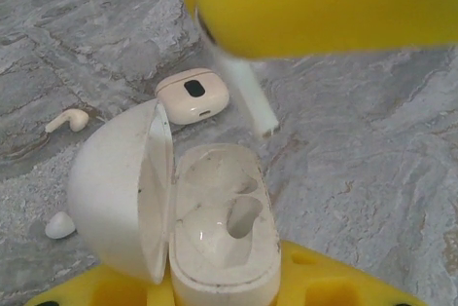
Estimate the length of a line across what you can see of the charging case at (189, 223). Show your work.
Actual span ≈ 3.2 cm
Edges: (141, 278), (252, 153)
Span in the image = sqrt((252 - 141)^2 + (278 - 153)^2) = 167 px
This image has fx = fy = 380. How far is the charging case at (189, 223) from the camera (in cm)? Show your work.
Distance from the camera = focal length * actual span / span in the image = 380 * 3.2 / 167 = 7.3 cm
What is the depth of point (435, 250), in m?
0.216
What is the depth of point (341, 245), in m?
0.219
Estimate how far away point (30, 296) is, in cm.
20.0
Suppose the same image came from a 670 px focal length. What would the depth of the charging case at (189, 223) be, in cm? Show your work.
Distance from the camera = focal length * actual span / span in the image = 670 * 3.2 / 167 = 12.8 cm
